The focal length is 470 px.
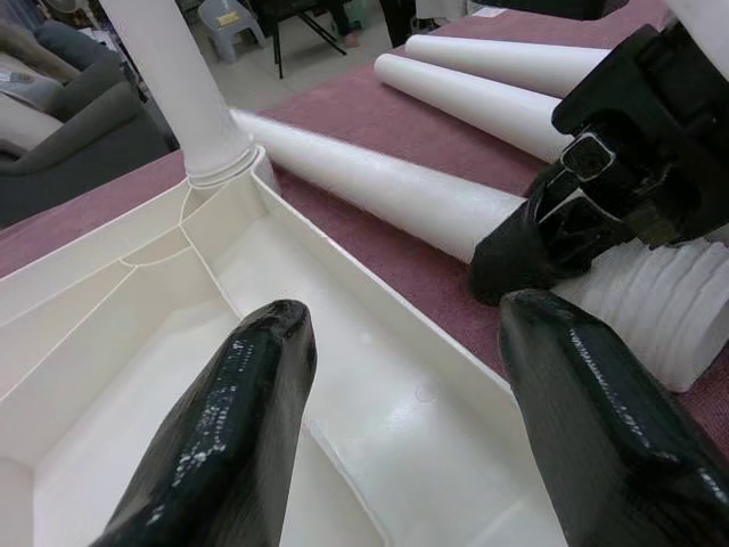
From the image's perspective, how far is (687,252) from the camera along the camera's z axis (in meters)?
0.136

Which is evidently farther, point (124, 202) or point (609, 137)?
point (124, 202)

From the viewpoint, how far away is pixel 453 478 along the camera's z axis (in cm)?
14.8

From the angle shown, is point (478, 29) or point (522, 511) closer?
point (522, 511)

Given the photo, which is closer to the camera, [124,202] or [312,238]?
[312,238]

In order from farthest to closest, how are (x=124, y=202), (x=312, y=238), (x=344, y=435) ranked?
(x=124, y=202), (x=312, y=238), (x=344, y=435)

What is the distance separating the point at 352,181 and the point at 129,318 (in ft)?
0.462

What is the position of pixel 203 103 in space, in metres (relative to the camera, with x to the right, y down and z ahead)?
(-0.097, -0.100, 0.271)

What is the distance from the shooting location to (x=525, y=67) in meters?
0.325

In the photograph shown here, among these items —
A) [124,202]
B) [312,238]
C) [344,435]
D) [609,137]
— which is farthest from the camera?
[124,202]

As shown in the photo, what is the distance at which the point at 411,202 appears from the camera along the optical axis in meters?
0.222

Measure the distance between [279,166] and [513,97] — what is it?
18.2 cm

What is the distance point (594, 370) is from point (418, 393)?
0.376ft

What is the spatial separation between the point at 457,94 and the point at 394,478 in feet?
0.884

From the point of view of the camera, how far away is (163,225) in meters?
0.287

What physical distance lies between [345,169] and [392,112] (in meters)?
0.159

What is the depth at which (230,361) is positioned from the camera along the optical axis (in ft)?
0.227

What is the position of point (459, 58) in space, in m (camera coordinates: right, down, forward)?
(0.075, -0.178, 0.382)

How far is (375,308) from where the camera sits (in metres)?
0.206

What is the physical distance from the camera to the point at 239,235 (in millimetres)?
293

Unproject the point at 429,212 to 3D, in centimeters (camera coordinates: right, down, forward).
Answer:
(2.8, -2.8, 21.3)

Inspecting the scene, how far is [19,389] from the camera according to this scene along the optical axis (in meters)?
0.208

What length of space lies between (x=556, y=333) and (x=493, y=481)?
8.8cm
